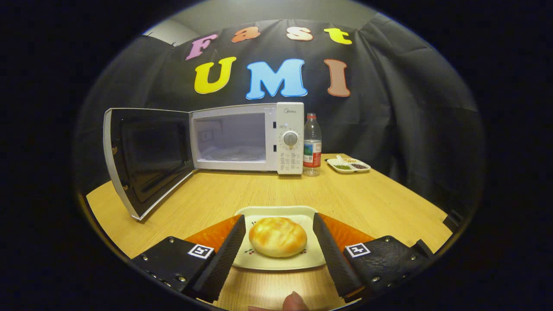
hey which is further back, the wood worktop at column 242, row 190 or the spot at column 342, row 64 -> The spot at column 342, row 64.
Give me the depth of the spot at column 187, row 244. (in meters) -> 0.063 m.
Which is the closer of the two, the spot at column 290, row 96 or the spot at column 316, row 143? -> The spot at column 316, row 143.
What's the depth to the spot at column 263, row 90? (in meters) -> 0.691 m.
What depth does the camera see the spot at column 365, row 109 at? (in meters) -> 0.681 m.
